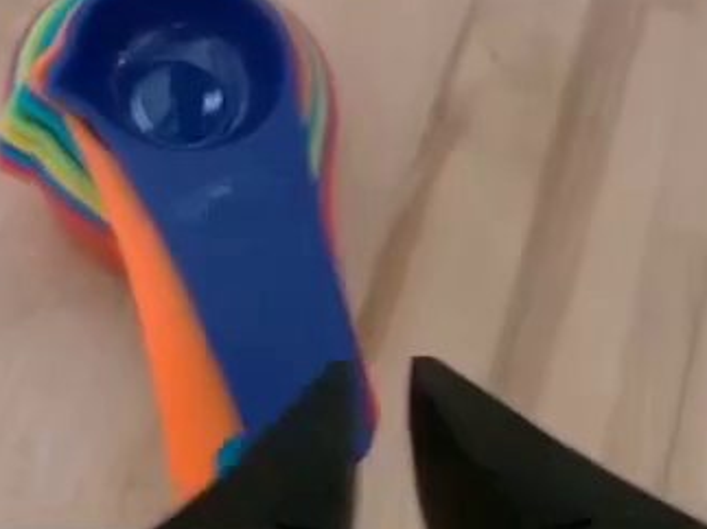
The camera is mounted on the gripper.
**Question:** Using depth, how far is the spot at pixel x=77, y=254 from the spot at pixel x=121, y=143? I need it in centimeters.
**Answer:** Estimated: 7.2cm.

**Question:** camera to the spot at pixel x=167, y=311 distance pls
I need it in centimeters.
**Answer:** 15.1cm.

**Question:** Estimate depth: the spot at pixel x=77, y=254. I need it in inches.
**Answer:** The camera is 8.4in from the spot at pixel x=77, y=254.

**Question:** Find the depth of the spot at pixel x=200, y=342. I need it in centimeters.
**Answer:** I'd say 15.1cm.

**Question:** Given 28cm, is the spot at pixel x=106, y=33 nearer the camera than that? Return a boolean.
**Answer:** true

